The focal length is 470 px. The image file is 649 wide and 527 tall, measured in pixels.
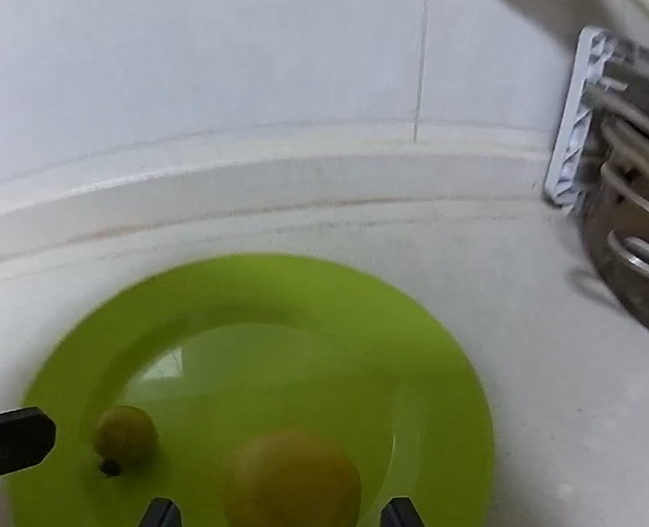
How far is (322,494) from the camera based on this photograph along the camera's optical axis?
135 millimetres

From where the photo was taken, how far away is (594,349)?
0.843ft

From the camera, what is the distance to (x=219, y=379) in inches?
8.78

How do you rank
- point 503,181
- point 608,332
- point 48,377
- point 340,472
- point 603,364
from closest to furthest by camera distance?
point 340,472, point 48,377, point 603,364, point 608,332, point 503,181

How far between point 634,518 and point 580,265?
203mm

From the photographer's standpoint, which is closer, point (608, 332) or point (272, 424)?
point (272, 424)

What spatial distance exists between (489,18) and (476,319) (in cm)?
23.0

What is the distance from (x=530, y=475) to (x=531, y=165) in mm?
278

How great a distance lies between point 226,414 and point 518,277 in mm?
218

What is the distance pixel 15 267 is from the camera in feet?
1.03

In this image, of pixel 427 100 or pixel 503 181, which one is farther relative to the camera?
pixel 503 181

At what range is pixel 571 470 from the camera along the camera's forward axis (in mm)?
190

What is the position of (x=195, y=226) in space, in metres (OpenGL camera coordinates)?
(-0.096, 0.031, -0.346)

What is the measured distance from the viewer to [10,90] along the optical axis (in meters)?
0.27

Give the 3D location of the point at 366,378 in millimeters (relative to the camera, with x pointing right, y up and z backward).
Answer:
(21, -56, -224)

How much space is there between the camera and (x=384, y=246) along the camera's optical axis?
32.7 centimetres

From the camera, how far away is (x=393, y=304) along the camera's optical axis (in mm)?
249

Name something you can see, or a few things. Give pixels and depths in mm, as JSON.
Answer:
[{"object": "green plate", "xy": [441, 384], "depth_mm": 209}]
